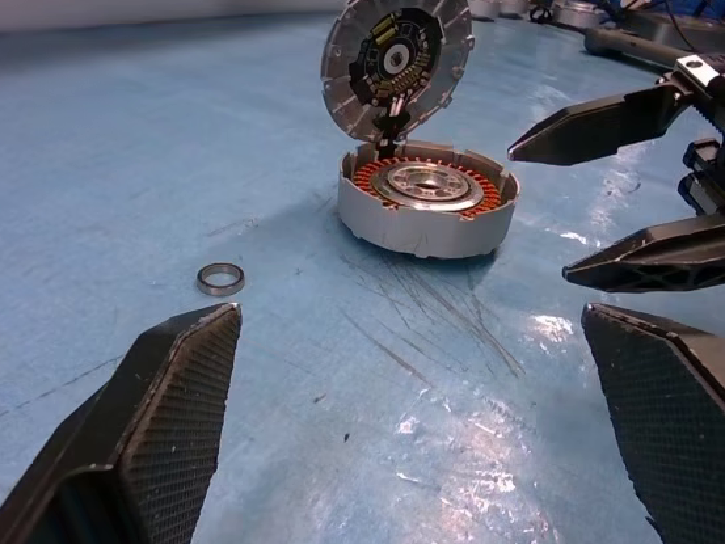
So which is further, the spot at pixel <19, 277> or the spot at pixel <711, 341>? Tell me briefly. Farther: the spot at pixel <19, 277>
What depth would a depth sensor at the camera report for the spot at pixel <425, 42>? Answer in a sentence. I'd estimate 25.8 cm.
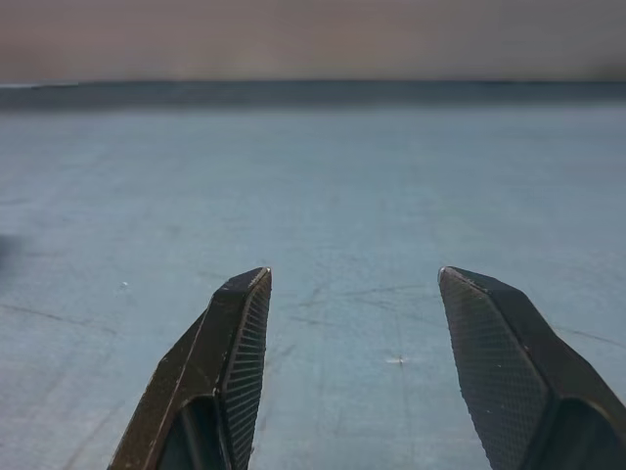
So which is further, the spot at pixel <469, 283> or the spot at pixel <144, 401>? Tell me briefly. Farther: the spot at pixel <469, 283>
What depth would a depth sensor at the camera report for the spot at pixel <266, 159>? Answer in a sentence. I'd estimate 40.5 cm.
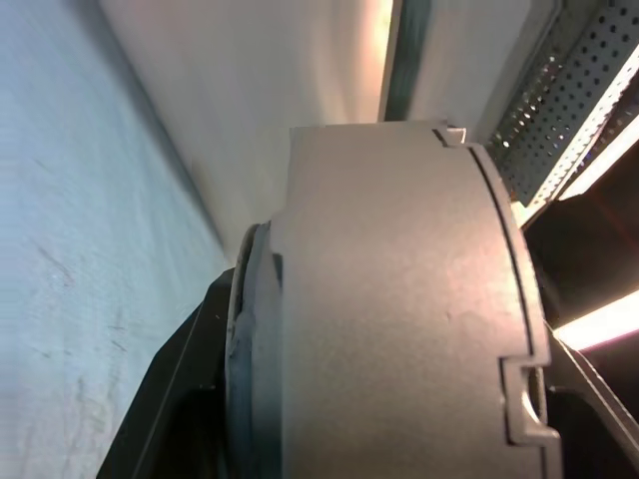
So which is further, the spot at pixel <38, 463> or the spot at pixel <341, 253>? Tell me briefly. Farther: the spot at pixel <38, 463>
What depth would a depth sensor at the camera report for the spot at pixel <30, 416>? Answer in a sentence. I'd estimate 15.2 cm.
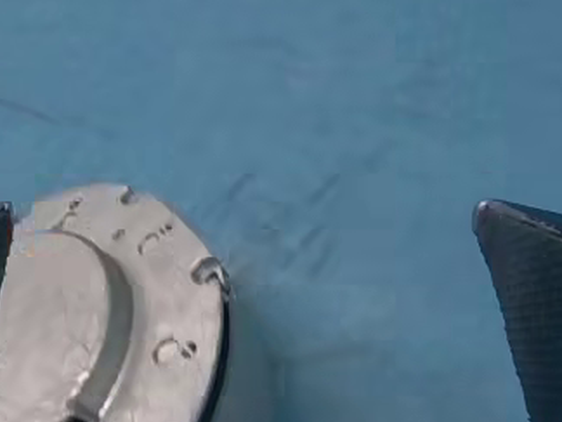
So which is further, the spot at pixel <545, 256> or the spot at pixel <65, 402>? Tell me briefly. Farther: the spot at pixel <65, 402>
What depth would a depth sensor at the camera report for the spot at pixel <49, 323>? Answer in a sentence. I'd estimate 14.9 cm.
